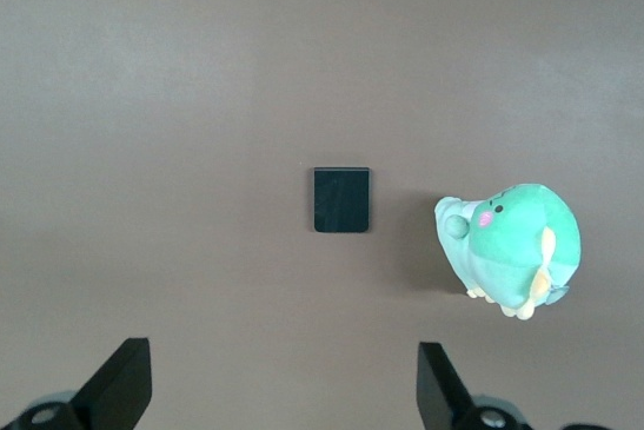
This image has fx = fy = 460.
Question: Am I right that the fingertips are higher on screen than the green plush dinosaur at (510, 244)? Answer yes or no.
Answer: No.

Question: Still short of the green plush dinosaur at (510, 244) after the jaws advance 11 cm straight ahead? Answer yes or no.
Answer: yes

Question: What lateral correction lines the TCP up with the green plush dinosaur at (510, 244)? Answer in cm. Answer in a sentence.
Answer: Lining my fingers up with the green plush dinosaur at (510, 244) takes a sideways move of 19.5 cm to the right.

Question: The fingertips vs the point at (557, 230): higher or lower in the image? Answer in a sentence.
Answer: In the image, the fingertips appear lower than the point at (557, 230).

